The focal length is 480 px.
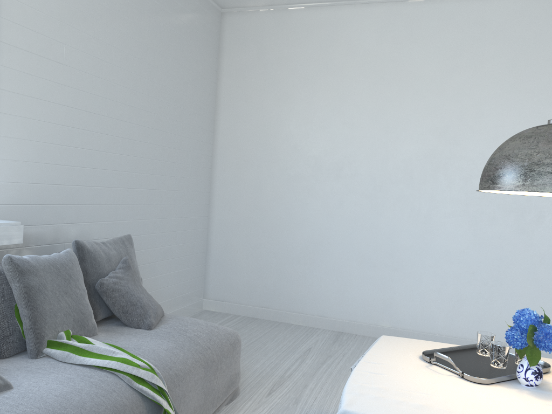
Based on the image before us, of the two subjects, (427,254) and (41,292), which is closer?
(41,292)

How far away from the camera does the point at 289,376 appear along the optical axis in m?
3.97

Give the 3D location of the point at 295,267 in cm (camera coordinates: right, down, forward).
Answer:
(22, 60, 558)

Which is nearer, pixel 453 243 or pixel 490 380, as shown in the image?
pixel 490 380

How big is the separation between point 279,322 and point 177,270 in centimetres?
133

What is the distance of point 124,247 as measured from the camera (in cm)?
369

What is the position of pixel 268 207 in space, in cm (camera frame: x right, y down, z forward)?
(-9, -10, 567)

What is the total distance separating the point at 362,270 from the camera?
5.32 meters

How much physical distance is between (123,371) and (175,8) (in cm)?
377

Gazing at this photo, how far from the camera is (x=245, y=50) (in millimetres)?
5716

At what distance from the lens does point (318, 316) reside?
550 centimetres

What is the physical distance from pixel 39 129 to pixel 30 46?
0.56 metres

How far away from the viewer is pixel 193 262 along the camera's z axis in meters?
5.66

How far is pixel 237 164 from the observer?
228 inches

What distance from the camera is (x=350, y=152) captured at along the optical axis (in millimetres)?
5334

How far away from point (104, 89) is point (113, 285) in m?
1.71

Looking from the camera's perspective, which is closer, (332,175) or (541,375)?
(541,375)

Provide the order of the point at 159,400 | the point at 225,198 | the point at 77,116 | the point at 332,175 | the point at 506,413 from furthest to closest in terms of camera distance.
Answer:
the point at 225,198 > the point at 332,175 > the point at 77,116 > the point at 159,400 > the point at 506,413

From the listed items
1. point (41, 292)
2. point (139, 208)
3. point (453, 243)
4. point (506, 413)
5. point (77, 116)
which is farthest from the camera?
point (453, 243)

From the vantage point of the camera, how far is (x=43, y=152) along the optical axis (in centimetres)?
342

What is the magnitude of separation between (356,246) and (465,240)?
1.14 meters

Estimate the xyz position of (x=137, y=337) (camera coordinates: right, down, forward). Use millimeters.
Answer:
(-888, 784, 3068)

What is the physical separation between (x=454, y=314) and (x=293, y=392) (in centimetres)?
223
